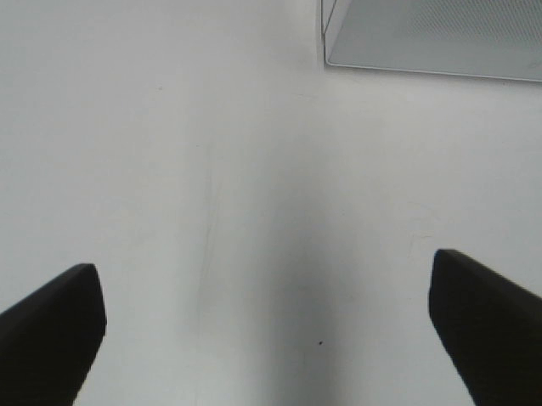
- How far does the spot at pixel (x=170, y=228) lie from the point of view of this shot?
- 353mm
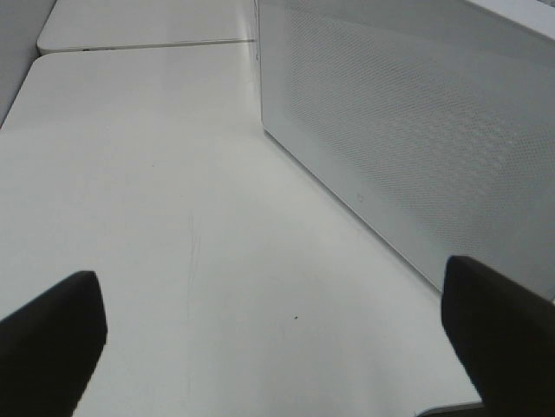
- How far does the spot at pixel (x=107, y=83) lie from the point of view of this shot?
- 633mm
